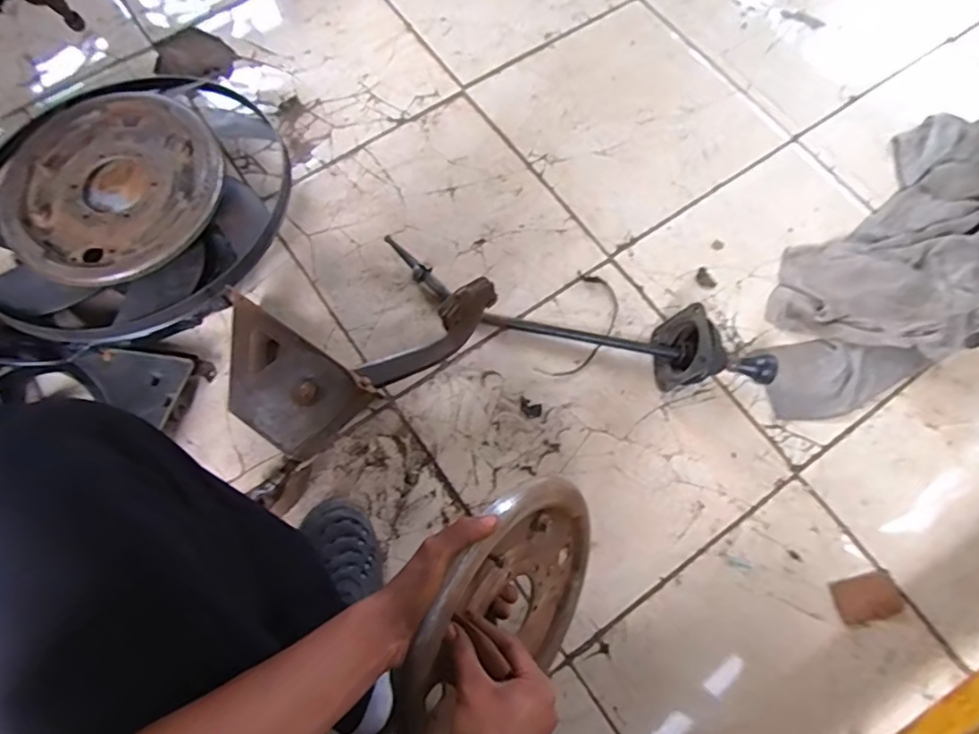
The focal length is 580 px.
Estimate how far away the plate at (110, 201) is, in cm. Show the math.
Edge pixels: (0, 189), (221, 189)
Physical size: about 30.7 cm
Size in the image = 221 - 0 = 221 px
Depth = focal length * physical size / size in the image = 580 * 30.7 / 221 = 80.6 cm
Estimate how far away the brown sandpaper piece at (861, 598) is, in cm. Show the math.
Edge pixels: (834, 606), (899, 589)
Physical size: about 8.6 cm
Size in the image = sqrt((899 - 834)^2 + (606 - 589)^2) = 67 px
Depth = focal length * physical size / size in the image = 580 * 8.6 / 67 = 74.4 cm
